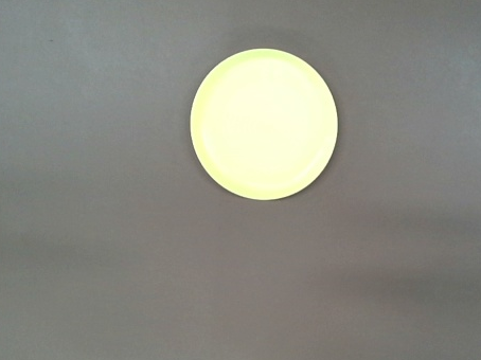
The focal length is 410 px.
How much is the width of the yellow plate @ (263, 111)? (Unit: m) 0.184 meters
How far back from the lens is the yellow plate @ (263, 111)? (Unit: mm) 519 millimeters
